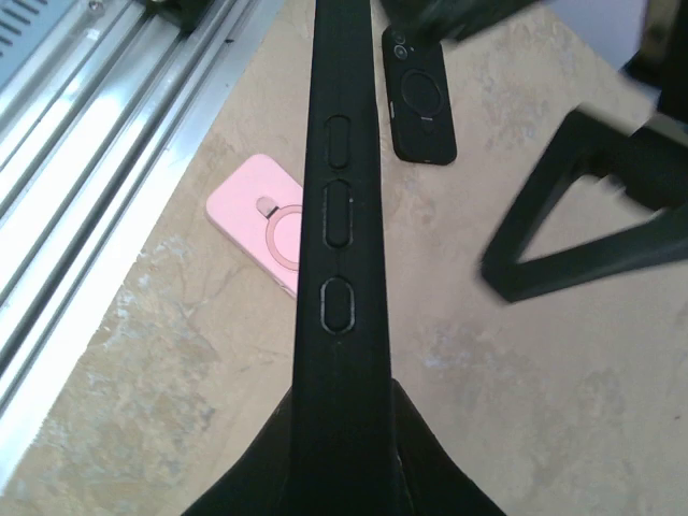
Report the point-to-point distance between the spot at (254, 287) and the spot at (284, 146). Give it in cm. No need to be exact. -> 13 cm
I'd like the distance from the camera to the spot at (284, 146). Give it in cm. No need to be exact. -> 38 cm
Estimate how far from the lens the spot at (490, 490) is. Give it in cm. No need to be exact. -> 40 cm
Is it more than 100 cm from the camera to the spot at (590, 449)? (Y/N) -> N
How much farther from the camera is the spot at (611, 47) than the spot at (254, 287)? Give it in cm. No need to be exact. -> 30 cm
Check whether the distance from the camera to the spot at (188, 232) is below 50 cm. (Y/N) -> Y
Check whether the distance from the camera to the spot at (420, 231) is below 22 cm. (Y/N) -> N
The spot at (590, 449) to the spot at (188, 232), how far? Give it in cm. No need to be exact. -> 48 cm
